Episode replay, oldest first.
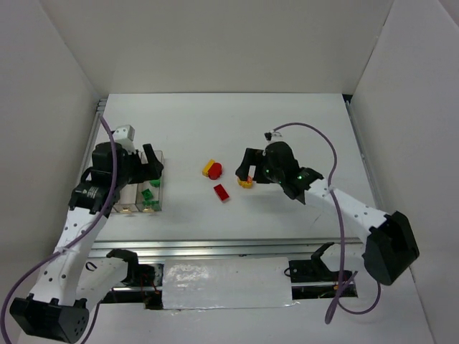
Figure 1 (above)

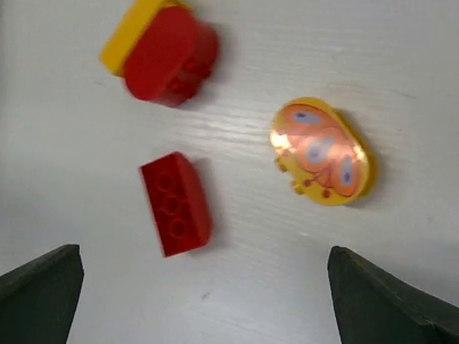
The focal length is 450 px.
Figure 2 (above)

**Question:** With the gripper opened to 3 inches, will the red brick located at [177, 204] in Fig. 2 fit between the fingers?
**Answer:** Yes

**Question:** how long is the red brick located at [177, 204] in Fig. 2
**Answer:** Approx. 2.5 inches

